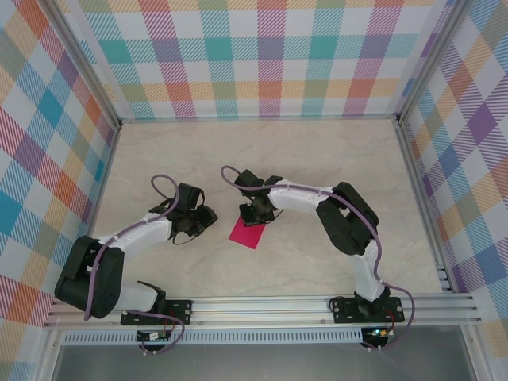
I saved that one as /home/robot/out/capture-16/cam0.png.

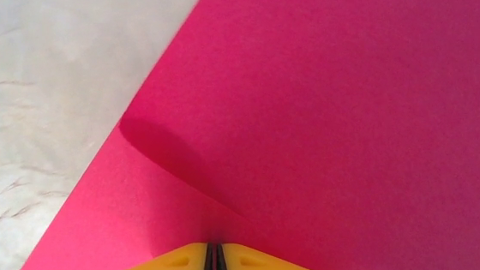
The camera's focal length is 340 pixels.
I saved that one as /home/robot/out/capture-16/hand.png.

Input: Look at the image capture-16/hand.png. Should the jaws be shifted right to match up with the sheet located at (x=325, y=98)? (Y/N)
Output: Y
